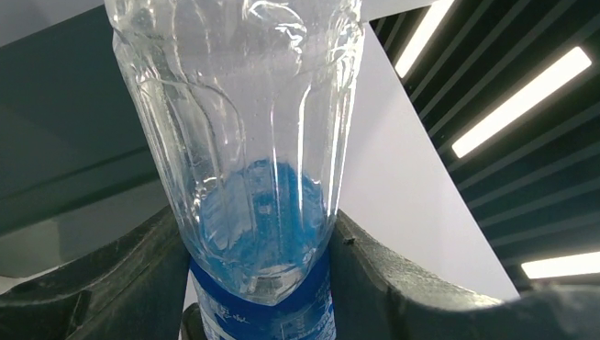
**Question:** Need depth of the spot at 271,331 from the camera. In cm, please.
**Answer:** Around 12.1 centimeters.

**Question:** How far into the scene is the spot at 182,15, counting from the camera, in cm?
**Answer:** Around 9.1 centimeters.

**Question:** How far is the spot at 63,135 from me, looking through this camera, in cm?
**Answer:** It's 46.4 centimeters away.

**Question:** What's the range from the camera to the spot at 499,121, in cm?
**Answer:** About 235.5 centimeters.

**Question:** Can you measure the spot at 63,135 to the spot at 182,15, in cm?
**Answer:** Looks like 45.6 centimeters.

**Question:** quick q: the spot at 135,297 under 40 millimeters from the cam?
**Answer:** no

